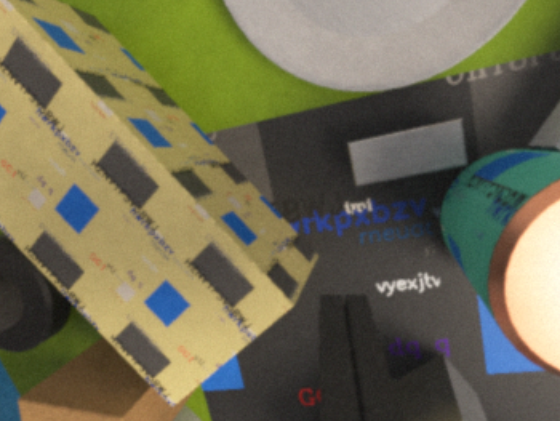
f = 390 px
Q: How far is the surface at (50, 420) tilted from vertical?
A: 90 deg
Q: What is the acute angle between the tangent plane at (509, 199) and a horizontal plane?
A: 90 deg
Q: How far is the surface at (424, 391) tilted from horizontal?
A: 90 deg
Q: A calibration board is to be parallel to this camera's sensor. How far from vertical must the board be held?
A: 73 deg
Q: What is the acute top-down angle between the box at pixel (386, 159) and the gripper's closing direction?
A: 12 deg
